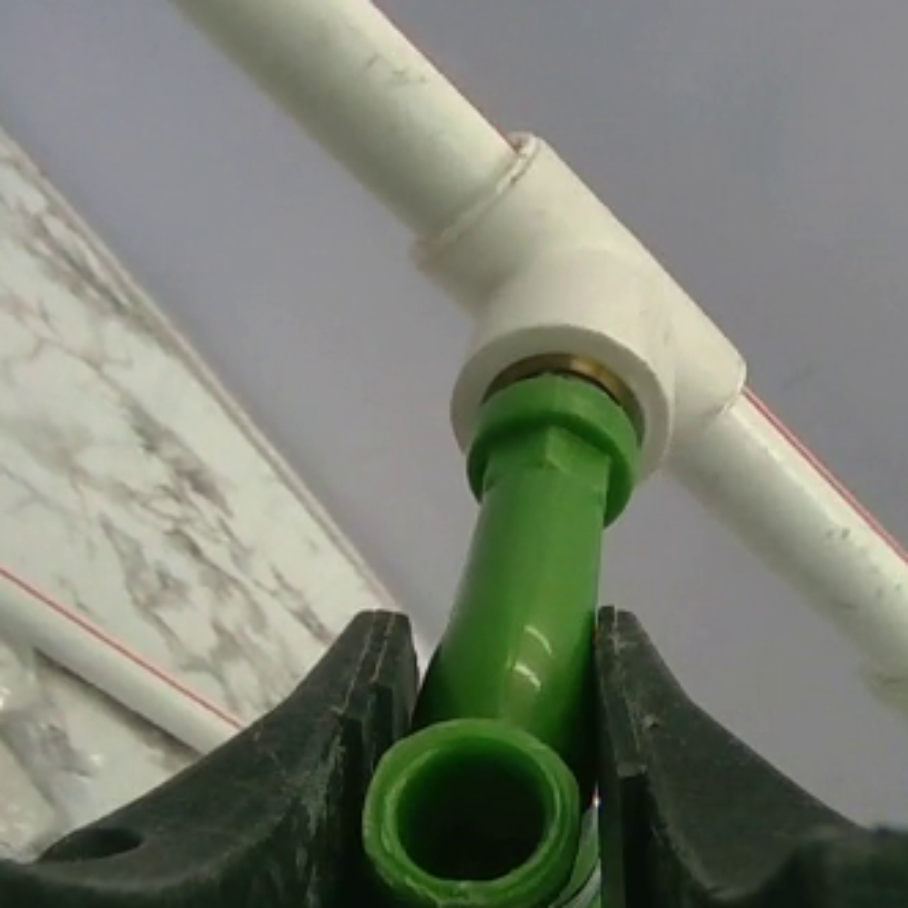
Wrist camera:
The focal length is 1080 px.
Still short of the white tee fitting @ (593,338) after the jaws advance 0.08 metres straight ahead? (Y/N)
N
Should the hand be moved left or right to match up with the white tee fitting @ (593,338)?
right
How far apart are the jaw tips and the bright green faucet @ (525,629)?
1.7 centimetres
